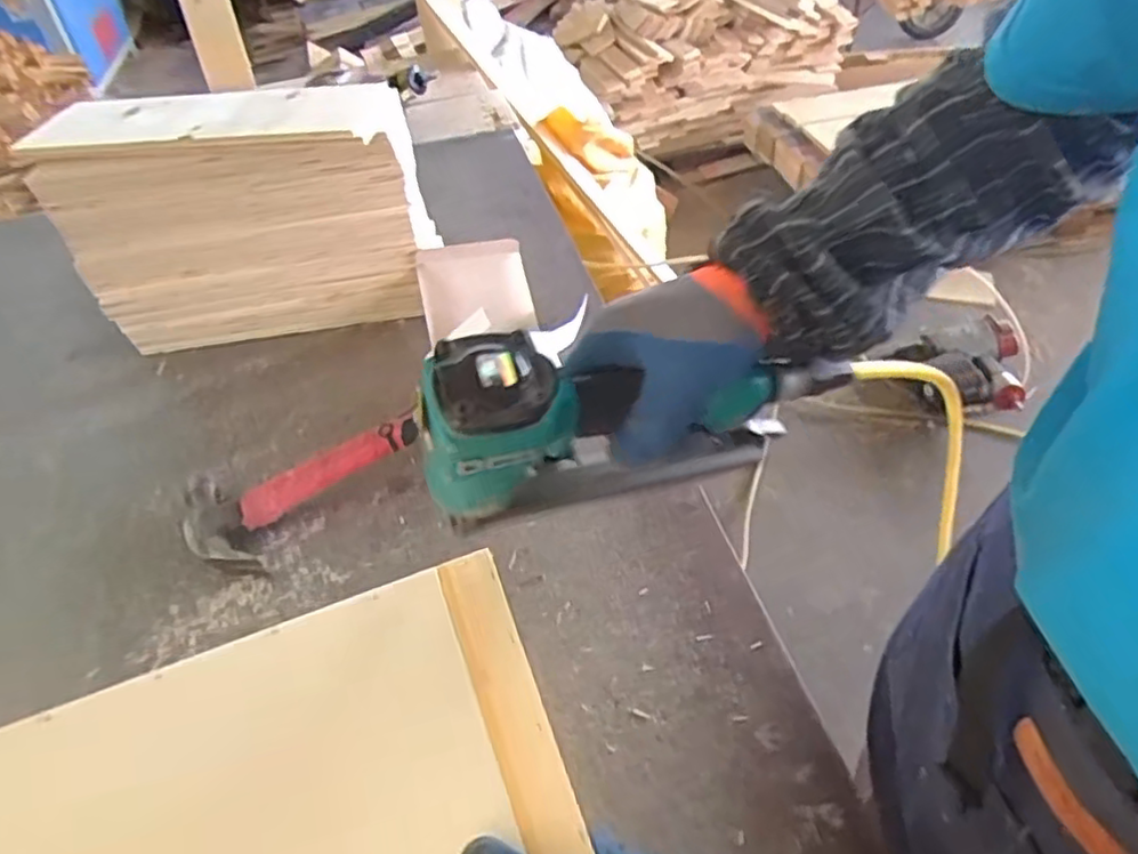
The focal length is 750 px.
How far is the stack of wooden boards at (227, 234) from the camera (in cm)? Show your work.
Edge pixels: (31, 194), (412, 139)
Actual size ≈ 43.1 cm
Apparent size = √((412 − 31)² + (194 − 139)²) = 385 px
Depth = focal length × actual size / apparent size = 750 × 43.1 / 385 = 84.0 cm
